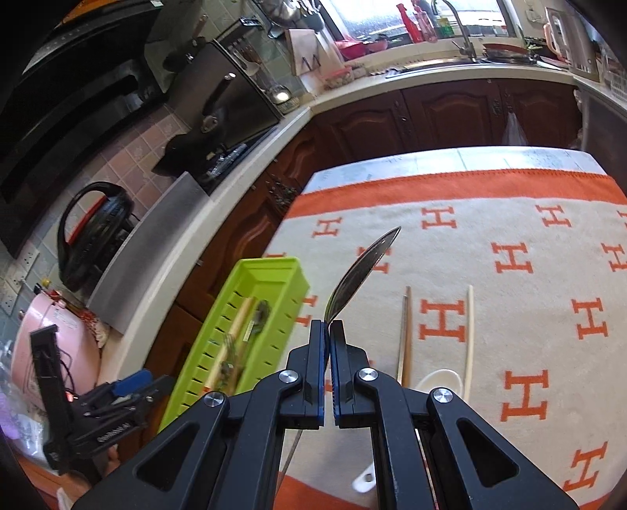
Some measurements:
Operator: Please verify whether the lens is less than 60 mm from pixel 347,360. (yes/no)
Robot: no
Operator: Say how much deeper pixel 314,229 sits than pixel 499,415. Give it in mm.
Robot: 267 mm
Operator: What is the distance between the camera and pixel 408,118? Give it in mm.
Robot: 706 mm
Operator: Tell me the distance from the viewpoint to pixel 421,253. Give it in mm.
Robot: 273 mm
Operator: Need the closer of pixel 154,141 and pixel 415,345 to the camera.
Robot: pixel 415,345
